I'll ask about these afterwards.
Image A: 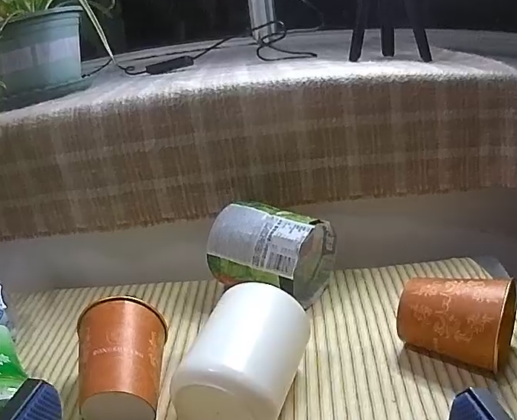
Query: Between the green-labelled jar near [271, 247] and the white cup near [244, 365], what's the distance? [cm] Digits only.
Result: 14.6
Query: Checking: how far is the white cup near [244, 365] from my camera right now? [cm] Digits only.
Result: 26.7
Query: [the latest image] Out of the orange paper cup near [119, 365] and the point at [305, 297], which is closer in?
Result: orange paper cup near [119, 365]
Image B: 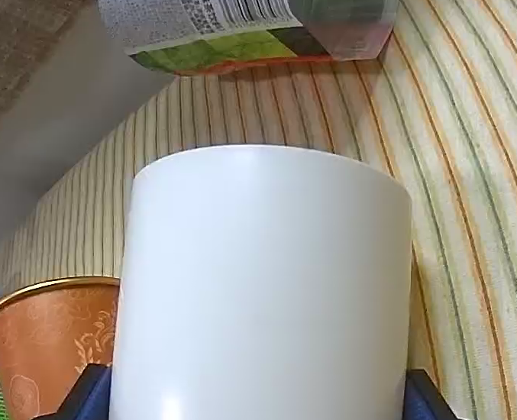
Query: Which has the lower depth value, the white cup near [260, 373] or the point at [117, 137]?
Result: white cup near [260, 373]
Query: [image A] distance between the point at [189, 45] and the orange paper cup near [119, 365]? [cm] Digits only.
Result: 100.4
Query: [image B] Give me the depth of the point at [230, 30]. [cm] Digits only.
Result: 14.3
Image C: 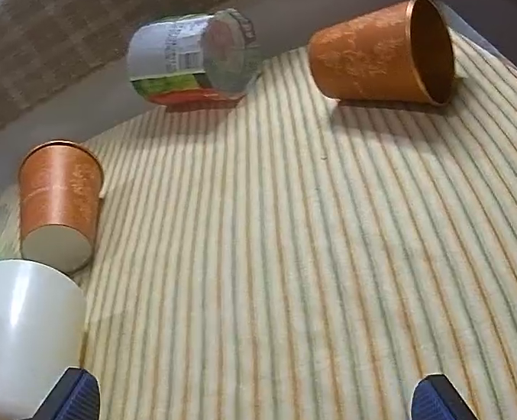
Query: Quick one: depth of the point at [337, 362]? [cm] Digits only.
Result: 19.7
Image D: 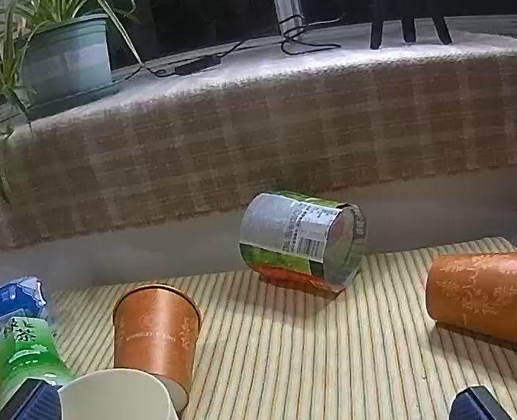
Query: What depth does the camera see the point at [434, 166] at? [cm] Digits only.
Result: 46.6
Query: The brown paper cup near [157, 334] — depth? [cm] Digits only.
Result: 31.6
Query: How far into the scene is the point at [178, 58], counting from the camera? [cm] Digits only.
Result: 115.8
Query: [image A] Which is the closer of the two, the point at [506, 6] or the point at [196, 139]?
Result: point at [196, 139]
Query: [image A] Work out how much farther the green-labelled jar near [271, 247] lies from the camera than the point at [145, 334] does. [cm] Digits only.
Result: 7.7
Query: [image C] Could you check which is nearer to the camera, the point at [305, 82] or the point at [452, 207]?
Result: point at [452, 207]
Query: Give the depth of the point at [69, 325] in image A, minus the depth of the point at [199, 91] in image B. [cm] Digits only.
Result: 19.4
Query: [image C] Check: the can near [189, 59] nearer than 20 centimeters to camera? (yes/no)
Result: No
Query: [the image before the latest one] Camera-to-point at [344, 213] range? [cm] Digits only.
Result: 25.9
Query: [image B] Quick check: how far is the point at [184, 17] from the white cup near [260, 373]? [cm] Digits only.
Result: 11.9
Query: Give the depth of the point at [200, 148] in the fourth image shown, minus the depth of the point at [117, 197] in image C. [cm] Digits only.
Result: 9.7
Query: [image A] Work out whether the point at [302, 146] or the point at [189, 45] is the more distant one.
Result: point at [189, 45]
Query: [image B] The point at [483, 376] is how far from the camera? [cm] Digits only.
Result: 10.8
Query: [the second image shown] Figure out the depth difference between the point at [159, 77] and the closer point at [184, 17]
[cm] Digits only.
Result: 12.3
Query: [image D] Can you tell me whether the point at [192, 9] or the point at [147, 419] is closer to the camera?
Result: point at [147, 419]
